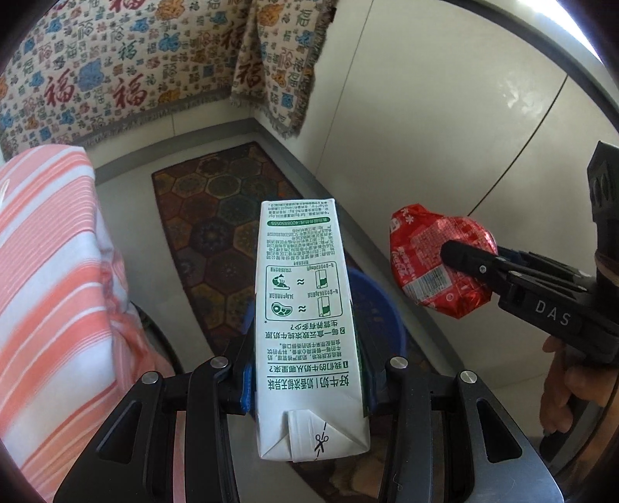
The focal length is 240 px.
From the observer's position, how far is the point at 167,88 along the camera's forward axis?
501mm

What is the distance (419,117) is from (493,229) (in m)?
0.237

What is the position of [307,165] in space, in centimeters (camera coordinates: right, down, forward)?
(-0.1, -26.1, 67.9)

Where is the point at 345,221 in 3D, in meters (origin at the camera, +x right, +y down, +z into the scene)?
(0.107, -0.082, 0.651)

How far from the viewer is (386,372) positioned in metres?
0.074

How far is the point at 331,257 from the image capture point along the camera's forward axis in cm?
11.2

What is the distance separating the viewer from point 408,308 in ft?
1.948

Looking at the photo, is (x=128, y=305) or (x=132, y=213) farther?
(x=132, y=213)

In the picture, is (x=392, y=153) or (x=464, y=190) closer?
(x=464, y=190)

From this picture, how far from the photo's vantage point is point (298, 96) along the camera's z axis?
52.9cm

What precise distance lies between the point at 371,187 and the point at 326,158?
0.163 m

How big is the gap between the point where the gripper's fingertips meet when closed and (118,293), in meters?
0.235

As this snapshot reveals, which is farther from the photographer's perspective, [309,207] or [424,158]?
[424,158]

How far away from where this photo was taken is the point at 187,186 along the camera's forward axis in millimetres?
695

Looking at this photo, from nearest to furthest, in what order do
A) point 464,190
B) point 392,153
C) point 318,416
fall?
point 318,416
point 464,190
point 392,153

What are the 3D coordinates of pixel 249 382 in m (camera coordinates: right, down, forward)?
(-0.021, 0.048, 0.074)

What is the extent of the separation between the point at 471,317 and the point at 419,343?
6.83 inches

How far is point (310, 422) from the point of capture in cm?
6.9

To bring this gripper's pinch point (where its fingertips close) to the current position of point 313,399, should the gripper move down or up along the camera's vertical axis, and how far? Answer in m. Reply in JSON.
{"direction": "down", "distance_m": 0.021}

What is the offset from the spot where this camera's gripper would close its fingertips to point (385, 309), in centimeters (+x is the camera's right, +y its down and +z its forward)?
(12.9, 6.2, 23.5)

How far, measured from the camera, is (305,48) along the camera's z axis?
41.7 centimetres

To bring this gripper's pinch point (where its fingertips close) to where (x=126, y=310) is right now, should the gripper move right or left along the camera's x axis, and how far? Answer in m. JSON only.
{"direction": "left", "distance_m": 0.226}

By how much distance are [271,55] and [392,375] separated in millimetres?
716

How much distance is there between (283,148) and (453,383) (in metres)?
0.866

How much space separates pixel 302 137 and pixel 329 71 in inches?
9.11

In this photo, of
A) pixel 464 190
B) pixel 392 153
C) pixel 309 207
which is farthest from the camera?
pixel 392 153

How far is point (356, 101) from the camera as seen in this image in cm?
43.1
